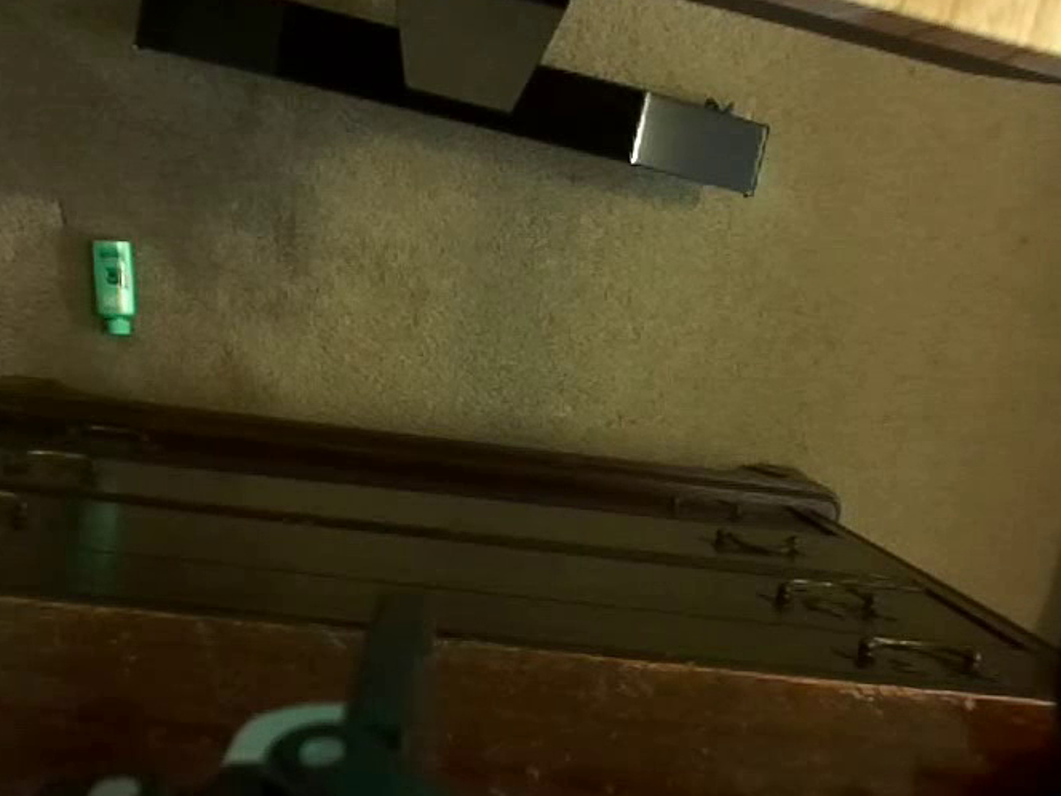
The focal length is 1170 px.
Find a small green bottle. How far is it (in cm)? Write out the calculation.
Position in the image: (112, 286)
Edge pixels: (112, 239), (116, 337)
Span in the image = √((116 - 112)² + (337 - 239)²) = 98 px
Real span ≈ 10.1 cm
Depth = focal length · real span / span in the image = 1170 · 10.1 / 98 = 120.6 cm
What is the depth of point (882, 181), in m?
1.27
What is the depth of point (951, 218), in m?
1.28
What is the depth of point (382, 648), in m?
0.14
